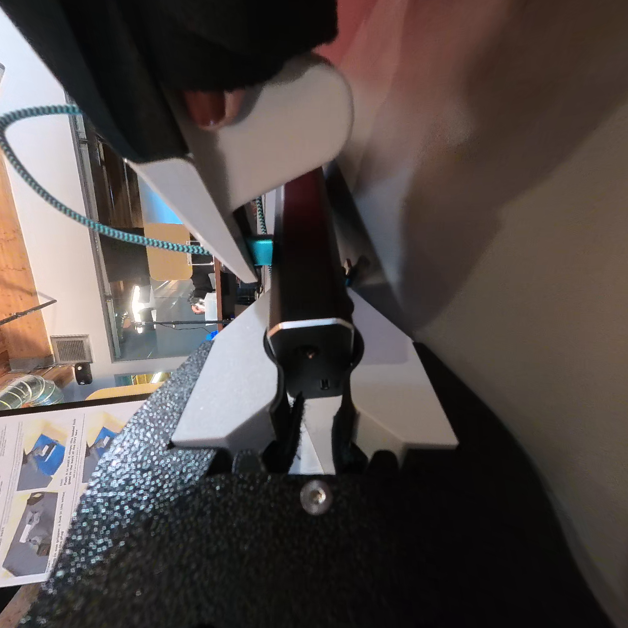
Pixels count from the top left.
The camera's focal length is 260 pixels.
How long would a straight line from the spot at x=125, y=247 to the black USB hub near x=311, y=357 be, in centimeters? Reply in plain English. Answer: Measured in 3D, the distance from the spot at x=125, y=247 to the black USB hub near x=311, y=357 is 177.1 centimetres.
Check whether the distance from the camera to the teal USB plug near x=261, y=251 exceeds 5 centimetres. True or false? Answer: True.
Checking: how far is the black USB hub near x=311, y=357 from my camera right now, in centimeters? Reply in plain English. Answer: Looking through the camera, the black USB hub near x=311, y=357 is about 8.5 centimetres away.
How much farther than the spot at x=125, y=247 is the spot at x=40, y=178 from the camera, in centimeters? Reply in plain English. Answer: Depth-wise, the spot at x=40, y=178 exceeds the spot at x=125, y=247 by 148.9 centimetres.
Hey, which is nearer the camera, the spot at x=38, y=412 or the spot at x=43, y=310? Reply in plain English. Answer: In this photo, of the spot at x=38, y=412 and the spot at x=43, y=310, the one closer to the camera is the spot at x=38, y=412.
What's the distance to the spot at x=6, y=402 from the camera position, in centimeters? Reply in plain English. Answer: The distance from the camera to the spot at x=6, y=402 is 227.3 centimetres.
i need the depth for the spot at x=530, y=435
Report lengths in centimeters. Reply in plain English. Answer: The distance from the camera to the spot at x=530, y=435 comes out to 6.4 centimetres.
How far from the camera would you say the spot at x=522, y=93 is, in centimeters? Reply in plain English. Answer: The range from the camera to the spot at x=522, y=93 is 6.3 centimetres.
